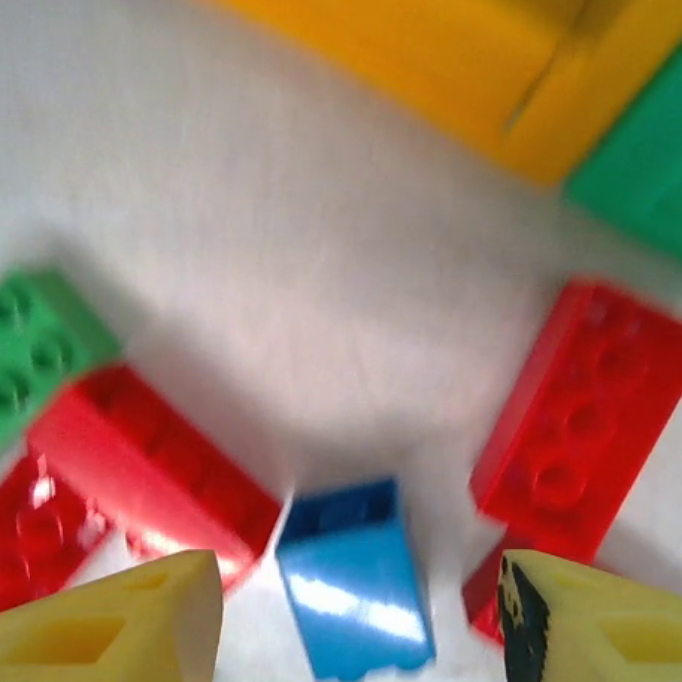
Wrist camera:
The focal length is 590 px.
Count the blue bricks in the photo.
One

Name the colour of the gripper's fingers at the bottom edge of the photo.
Yellow

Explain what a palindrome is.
A palindrome is a word or phrase that reads the same forwards and backwards.

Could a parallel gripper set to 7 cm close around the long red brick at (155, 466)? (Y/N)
Y.

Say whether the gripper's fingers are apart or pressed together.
The gripper's fingers are apart.

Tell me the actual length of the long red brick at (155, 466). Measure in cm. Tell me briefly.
Around 6.2 cm, longest side.

